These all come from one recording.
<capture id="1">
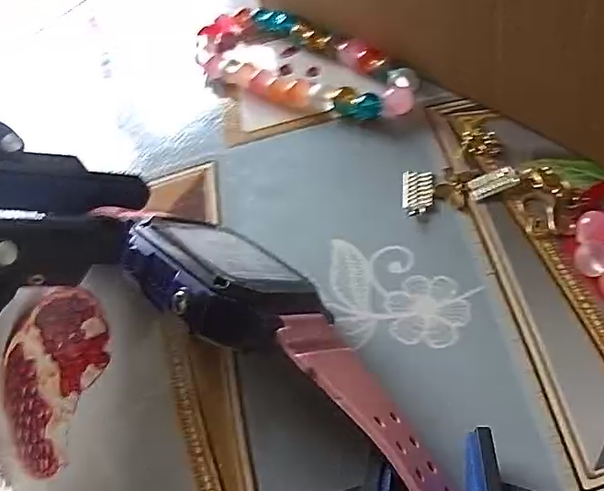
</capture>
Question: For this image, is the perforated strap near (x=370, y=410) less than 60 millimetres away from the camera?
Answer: No.

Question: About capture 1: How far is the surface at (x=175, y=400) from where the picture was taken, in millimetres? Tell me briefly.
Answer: Looks like 144 millimetres.

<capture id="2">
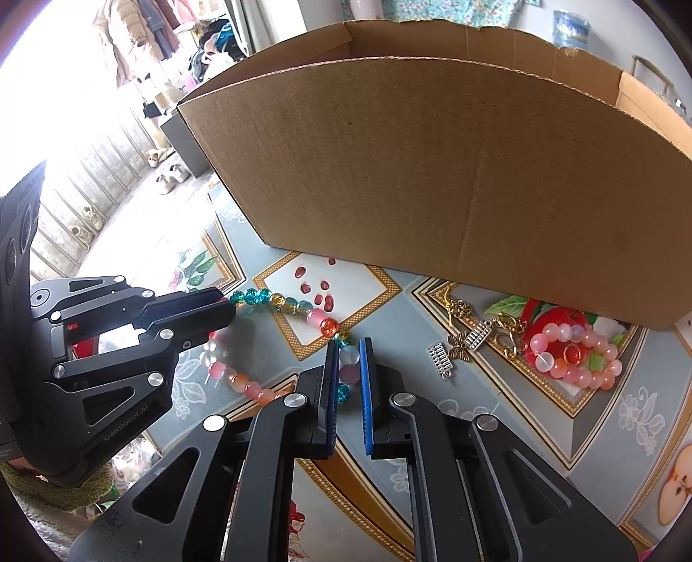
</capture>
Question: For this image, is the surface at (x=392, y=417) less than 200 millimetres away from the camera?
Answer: Yes.

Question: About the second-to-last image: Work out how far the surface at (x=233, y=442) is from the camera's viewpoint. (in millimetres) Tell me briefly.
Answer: The surface at (x=233, y=442) sits about 132 millimetres away.

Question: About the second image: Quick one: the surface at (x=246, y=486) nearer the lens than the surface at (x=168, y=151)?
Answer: Yes.

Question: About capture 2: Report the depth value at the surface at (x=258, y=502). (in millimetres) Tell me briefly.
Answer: The surface at (x=258, y=502) sits about 37 millimetres away.

